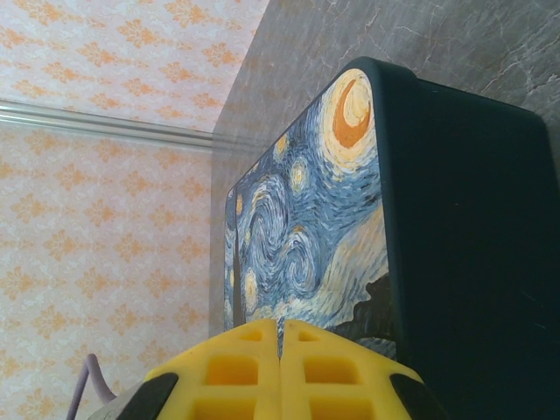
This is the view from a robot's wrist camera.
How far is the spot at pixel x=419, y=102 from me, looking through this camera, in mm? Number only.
96
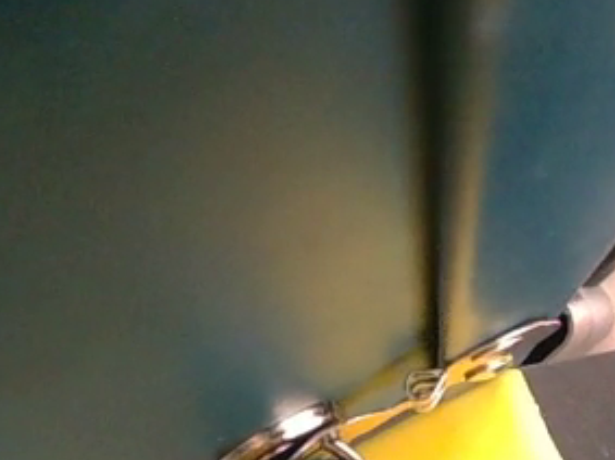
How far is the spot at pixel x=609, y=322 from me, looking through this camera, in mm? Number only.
188
